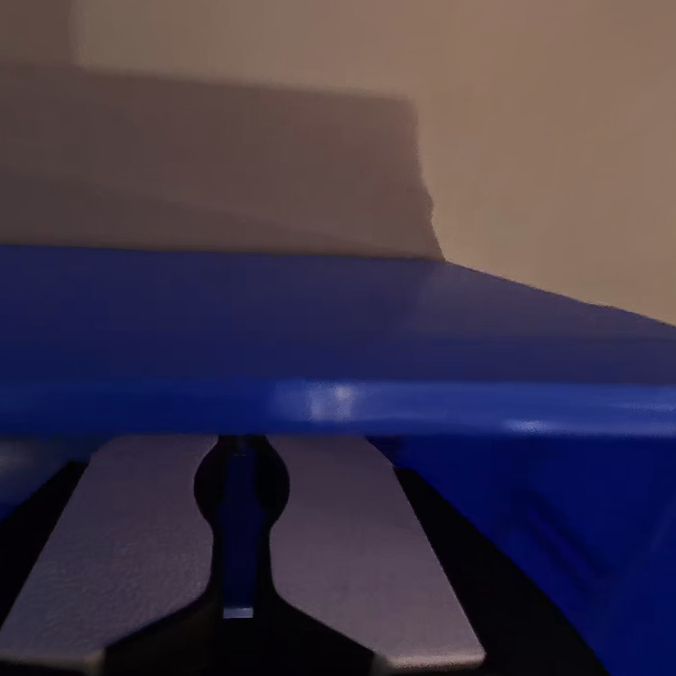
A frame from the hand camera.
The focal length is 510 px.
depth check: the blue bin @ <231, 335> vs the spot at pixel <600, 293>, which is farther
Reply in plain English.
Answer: The spot at pixel <600, 293>, I'd say.
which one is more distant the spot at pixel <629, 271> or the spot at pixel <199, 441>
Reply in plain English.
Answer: I'd go with the spot at pixel <629, 271>.
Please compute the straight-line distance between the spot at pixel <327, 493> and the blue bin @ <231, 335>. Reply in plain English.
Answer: They're about 44 millimetres apart.
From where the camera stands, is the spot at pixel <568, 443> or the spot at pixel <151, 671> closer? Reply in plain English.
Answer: The spot at pixel <151, 671>, it seems.
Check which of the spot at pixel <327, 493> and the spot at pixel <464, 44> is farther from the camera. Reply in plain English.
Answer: The spot at pixel <464, 44>, it's more distant.
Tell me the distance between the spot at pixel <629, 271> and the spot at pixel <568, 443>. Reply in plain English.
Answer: Straight line: 80 millimetres.
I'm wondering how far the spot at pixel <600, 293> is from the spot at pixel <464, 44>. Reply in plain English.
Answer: The distance is about 77 millimetres.
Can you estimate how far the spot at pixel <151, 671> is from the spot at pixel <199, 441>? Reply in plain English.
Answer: 44 millimetres
